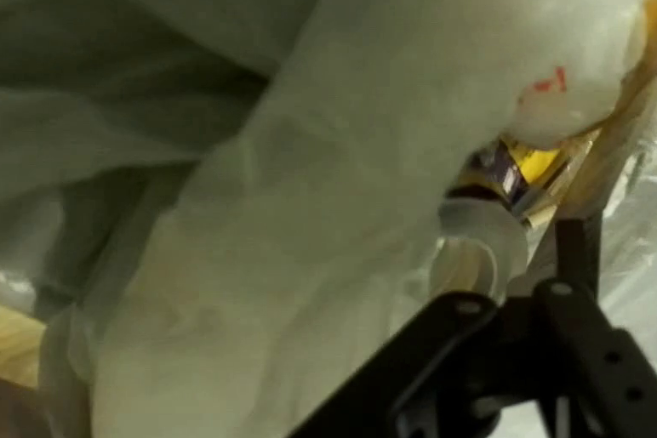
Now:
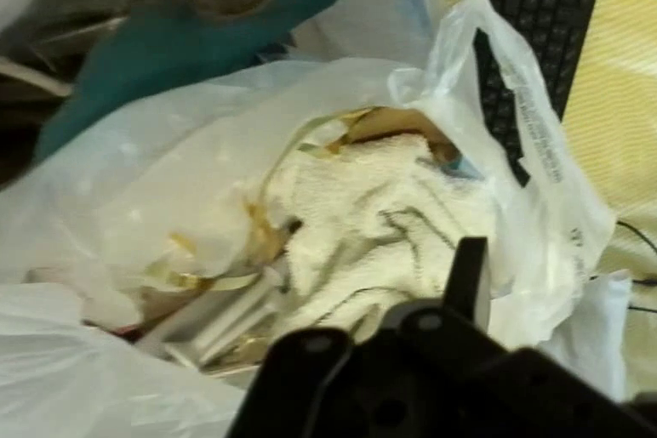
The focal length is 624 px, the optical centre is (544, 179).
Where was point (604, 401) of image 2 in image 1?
on the gripper
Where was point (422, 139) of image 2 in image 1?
out of view
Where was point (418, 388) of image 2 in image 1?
on the gripper
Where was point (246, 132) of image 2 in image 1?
out of view
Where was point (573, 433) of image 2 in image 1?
on the gripper
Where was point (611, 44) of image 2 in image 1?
out of view
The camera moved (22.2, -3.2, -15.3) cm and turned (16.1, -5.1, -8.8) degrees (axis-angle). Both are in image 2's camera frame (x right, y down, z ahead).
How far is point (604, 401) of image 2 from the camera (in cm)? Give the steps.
In image 1: it moves with the camera, so can't triangulate
Depth ≈ 8.7 cm
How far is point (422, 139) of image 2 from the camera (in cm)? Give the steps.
In image 1: out of view, so can't triangulate
Depth ≈ 36.4 cm
